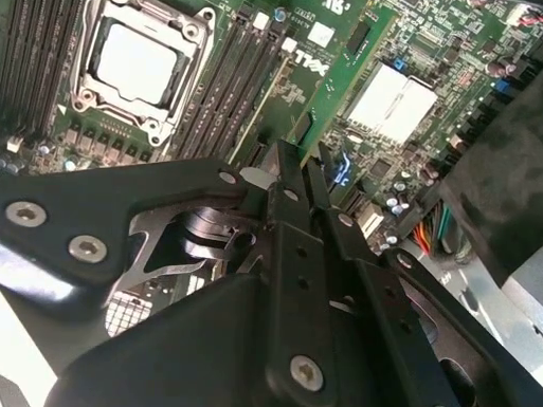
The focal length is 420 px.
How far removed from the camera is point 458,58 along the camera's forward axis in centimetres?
26.5

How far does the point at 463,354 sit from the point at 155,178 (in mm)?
85

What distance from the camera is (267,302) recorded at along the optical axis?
7.9 centimetres

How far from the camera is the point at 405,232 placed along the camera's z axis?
315 mm

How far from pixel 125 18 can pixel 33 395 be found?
231 millimetres

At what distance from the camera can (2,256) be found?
0.222 feet

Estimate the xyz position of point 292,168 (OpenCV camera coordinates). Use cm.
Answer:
(0.7, -1.2, 14.8)

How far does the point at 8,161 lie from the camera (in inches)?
11.87

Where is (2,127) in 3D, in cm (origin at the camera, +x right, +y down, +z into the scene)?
(-18.6, -5.3, 28.2)

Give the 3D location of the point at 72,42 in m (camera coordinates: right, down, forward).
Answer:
(-0.127, -0.102, 0.259)

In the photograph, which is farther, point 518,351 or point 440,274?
point 440,274

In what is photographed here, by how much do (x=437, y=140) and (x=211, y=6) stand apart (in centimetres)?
17.7

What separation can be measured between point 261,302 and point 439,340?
0.054 meters

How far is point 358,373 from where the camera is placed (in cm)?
8.0

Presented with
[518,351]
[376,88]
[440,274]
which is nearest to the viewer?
[518,351]

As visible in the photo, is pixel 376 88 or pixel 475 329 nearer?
pixel 475 329

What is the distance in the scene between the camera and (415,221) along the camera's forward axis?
308 mm

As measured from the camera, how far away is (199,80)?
27.1 cm

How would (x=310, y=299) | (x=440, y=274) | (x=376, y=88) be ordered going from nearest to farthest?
(x=310, y=299) < (x=376, y=88) < (x=440, y=274)

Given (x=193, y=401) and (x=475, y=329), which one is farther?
(x=475, y=329)

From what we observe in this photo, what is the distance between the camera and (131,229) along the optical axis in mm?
89

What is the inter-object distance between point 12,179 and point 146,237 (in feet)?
0.100

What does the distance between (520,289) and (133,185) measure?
0.639 feet
